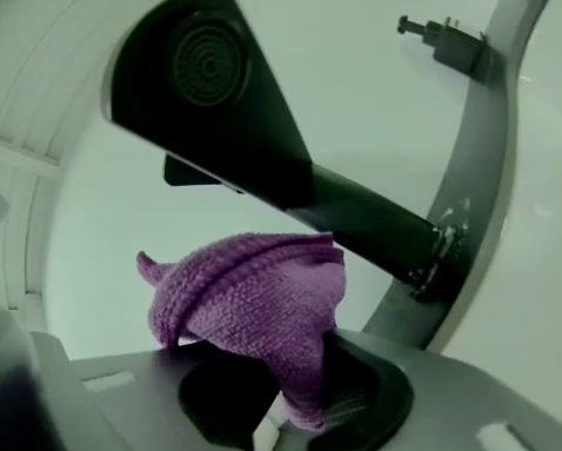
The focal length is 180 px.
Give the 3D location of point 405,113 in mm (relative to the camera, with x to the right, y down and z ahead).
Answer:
(155, -148, 176)

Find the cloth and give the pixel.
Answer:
(248, 293)

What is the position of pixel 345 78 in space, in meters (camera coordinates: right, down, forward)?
(0.089, -0.223, 0.214)

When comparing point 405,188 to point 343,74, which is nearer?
point 405,188

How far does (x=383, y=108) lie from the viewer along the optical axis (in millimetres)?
186

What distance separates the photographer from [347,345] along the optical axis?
0.065 metres

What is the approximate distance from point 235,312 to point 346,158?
19.4 centimetres

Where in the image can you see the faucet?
(233, 100)

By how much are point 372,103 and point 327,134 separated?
81mm

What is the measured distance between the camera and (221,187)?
0.238 m

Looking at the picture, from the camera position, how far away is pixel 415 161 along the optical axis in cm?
16.5

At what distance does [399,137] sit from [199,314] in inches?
9.81

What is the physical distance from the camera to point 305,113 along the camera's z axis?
0.722 ft

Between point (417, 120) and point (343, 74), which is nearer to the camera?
point (417, 120)

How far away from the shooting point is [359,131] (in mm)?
192

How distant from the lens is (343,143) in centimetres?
19.5

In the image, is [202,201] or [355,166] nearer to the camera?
[355,166]

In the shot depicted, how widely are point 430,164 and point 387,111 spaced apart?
0.089 metres

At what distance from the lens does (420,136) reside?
16.7 cm
